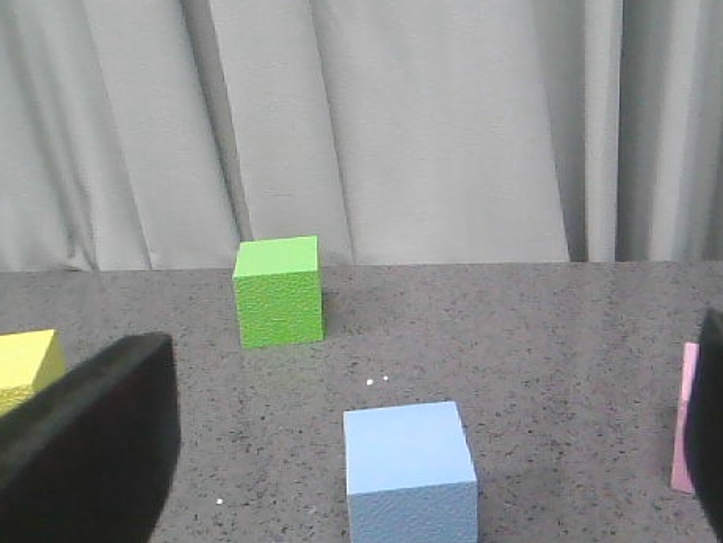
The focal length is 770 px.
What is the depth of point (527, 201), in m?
0.68
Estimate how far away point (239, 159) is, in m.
0.65
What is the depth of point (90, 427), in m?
0.08
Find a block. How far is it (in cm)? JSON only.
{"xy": [413, 477], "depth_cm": 35.8}
